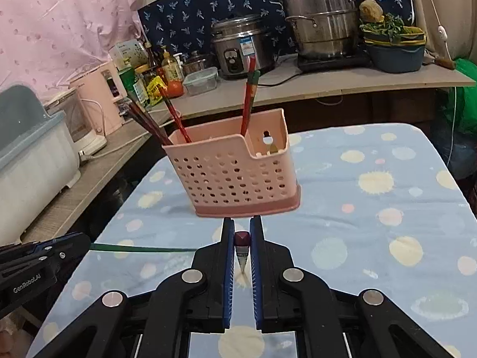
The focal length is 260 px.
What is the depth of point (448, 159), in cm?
82.3
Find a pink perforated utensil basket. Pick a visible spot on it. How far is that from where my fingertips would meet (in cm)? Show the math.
Where the fingertips would meet: at (245, 233), depth ~ 12.9 cm
Pink perforated utensil basket: at (224, 176), depth ~ 38.2 cm
Ahead = object depth - fingertip depth = 38.2 - 12.9 = 25.3 cm
Right of the fingertips ~ -2.9 cm
Down from the fingertips ~ -1.5 cm
Distance = sqrt(ahead**2 + right**2 + down**2) = sqrt(25.3**2 + (-2.9)**2 + (-1.5)**2) = 25.5 cm
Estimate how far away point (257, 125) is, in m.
0.391
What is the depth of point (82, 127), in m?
0.784
